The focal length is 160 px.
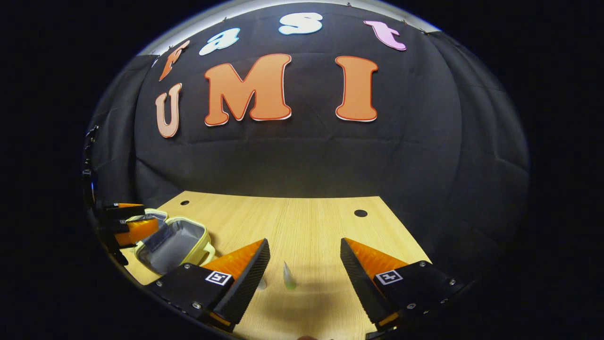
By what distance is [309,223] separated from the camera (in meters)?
0.509

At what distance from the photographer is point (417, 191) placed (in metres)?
0.611

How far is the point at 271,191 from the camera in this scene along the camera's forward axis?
659 mm

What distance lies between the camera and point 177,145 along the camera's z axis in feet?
1.764

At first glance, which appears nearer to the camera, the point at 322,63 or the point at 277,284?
the point at 277,284

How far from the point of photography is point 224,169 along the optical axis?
60.4 cm

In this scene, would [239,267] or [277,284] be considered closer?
[239,267]

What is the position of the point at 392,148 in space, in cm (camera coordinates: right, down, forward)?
(36.2, -12.1, 53.0)

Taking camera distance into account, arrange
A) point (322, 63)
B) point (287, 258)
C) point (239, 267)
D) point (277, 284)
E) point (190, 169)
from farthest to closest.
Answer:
1. point (190, 169)
2. point (322, 63)
3. point (287, 258)
4. point (277, 284)
5. point (239, 267)

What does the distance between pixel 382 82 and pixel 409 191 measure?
58.1cm

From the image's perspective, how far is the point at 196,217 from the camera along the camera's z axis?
1.603 ft

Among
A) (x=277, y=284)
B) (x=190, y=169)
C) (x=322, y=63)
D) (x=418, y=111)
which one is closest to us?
(x=277, y=284)

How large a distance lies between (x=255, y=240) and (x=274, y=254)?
90mm

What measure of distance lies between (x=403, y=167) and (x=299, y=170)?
18.07 inches

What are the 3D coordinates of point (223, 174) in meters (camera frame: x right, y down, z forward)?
(-0.359, -0.001, 0.618)

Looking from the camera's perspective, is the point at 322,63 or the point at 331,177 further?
the point at 331,177

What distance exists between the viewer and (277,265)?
327 millimetres

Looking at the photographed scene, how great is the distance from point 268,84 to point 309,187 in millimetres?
488

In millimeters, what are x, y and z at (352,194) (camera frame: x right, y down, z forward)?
(224, 100, 654)

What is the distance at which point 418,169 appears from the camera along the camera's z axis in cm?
55.5

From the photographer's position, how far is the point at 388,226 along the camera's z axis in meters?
0.456

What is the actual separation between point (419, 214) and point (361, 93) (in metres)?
0.790

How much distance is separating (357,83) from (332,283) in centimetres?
68.6
